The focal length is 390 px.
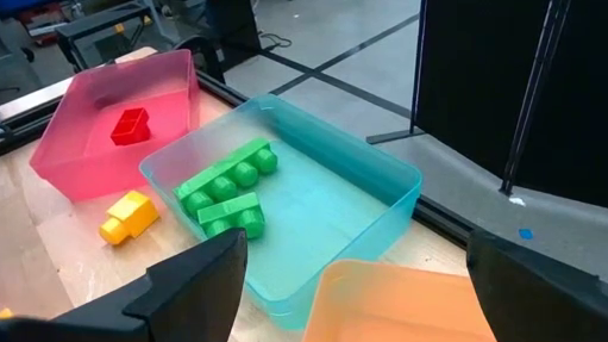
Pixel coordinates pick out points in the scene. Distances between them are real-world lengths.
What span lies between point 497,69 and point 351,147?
44.54 inches

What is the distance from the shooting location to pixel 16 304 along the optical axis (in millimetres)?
396

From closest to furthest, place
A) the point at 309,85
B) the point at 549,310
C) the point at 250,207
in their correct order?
the point at 549,310
the point at 250,207
the point at 309,85

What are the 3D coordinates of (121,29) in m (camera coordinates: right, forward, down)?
(-1.005, 2.189, -0.784)

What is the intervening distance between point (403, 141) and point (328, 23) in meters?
1.58

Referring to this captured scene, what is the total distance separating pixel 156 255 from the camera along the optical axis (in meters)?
0.42

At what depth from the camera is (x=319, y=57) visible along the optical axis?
2588 millimetres

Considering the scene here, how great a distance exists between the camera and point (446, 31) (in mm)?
1433

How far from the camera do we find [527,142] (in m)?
1.33

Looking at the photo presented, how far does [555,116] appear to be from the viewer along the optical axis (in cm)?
122.4

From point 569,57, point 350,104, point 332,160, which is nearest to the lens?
point 332,160

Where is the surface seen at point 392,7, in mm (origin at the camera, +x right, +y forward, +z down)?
(709, 3056, -1306)

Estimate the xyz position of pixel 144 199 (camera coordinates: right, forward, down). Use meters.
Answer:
(-0.177, 0.438, 0.032)

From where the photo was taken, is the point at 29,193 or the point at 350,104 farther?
the point at 350,104

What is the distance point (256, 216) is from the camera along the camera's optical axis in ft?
1.30

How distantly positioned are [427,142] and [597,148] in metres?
0.69

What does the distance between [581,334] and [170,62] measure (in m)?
0.69

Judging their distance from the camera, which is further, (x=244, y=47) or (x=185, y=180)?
(x=244, y=47)

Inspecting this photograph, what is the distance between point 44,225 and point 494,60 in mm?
1359

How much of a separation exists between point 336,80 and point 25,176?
1.94m

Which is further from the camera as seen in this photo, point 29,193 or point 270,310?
point 29,193

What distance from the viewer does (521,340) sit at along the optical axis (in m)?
0.08

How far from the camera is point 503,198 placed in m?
1.46
